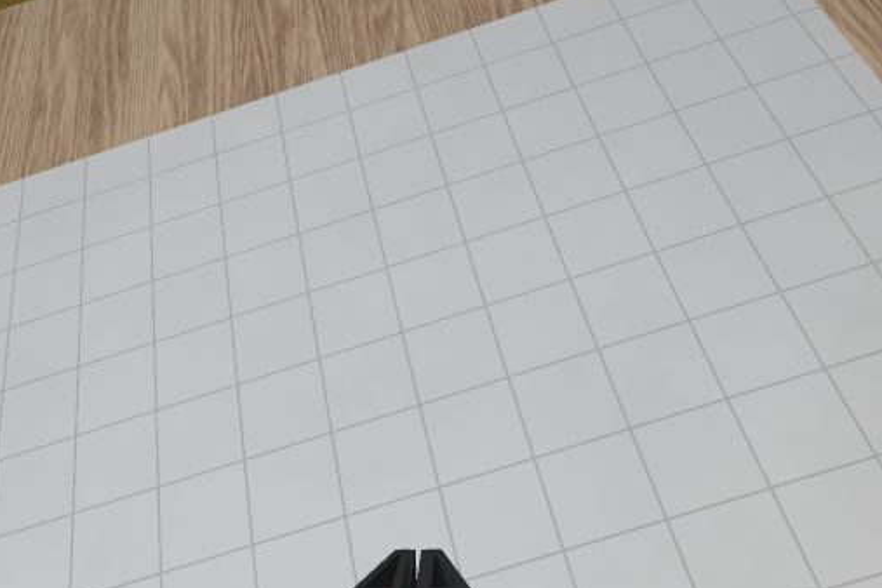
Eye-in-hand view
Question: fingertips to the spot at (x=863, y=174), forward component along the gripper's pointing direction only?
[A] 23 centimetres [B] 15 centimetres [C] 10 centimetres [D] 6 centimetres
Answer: B

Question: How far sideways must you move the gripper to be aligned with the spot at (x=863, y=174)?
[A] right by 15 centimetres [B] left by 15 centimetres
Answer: A

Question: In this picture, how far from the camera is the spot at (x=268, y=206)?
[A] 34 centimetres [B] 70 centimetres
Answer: A

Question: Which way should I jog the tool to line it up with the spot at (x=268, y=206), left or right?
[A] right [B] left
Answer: B

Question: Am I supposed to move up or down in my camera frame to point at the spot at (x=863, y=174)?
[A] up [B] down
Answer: A

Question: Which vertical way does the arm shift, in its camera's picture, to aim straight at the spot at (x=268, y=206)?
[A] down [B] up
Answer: B

